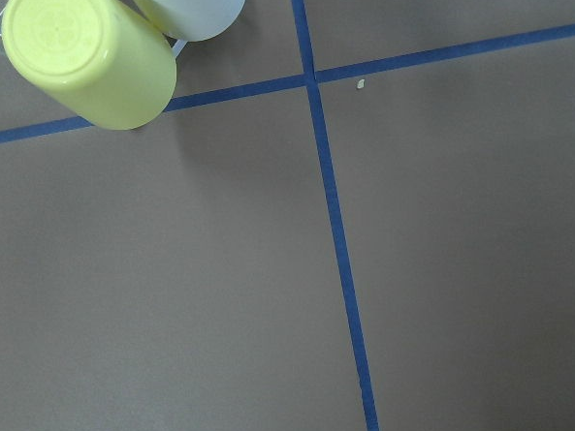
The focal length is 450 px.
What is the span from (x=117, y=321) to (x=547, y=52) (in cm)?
41.7

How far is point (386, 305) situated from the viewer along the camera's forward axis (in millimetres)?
376

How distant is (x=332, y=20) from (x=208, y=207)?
7.17 inches

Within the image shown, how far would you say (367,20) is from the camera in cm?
36.3

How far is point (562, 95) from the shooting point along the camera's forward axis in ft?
1.189

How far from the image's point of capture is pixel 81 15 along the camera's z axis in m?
0.211

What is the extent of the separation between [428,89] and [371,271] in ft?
0.512

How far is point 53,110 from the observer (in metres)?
0.373

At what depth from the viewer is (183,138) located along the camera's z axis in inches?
14.64

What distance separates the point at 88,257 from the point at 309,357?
8.00 inches

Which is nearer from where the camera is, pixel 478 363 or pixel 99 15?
pixel 99 15

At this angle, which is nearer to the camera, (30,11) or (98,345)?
(30,11)

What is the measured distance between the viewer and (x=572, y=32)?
36.0 centimetres

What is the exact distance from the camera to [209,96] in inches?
14.56

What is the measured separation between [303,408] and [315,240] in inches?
5.63

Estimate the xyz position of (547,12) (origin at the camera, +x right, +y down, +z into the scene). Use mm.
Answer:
(210, -165, 359)

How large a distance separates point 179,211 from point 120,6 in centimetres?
17.8

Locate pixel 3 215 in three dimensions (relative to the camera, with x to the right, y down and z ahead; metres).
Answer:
(-0.237, 0.000, 0.378)

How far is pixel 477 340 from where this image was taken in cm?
37.5

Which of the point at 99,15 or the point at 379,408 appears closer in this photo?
the point at 99,15

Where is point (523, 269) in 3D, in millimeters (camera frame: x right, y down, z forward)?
(195, 45, 371)
